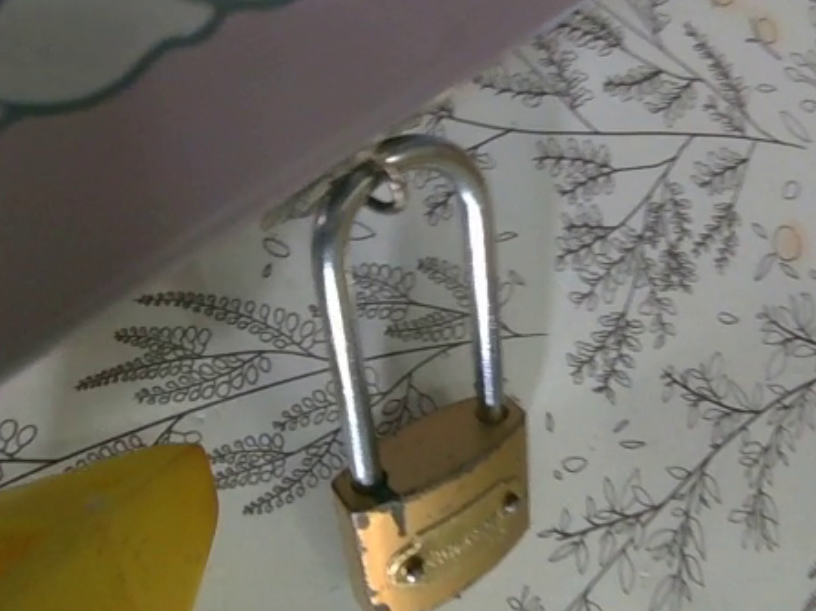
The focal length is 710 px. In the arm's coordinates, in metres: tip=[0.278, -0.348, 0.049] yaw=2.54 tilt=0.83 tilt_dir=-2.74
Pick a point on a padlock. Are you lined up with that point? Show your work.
Padlock: pixel (433, 537)
Spot straight below the gripper: (485, 464)
Offset right in the image ~ -0.007 m
Offset up in the image ~ -0.010 m
Image right, in the arm's axes = (cos(yaw), sin(yaw)) = (cos(2.54), sin(2.54)) = (-0.824, 0.566)
Image up, in the arm's axes = (-sin(yaw), cos(yaw)) = (-0.566, -0.824)
Move = offset right * image right + offset up * image up = -0.007 * (-0.824, 0.566) + (-0.010) * (-0.566, -0.824) = (0.011, 0.004) m
Goal = tip + move = (0.278, -0.348) + (0.011, 0.004) = (0.289, -0.344) m
Distance to move = sqrt(0.011**2 + 0.004**2) = 0.012 m
Lined up (within 0.02 m)? 0.012 < 0.02, so yes
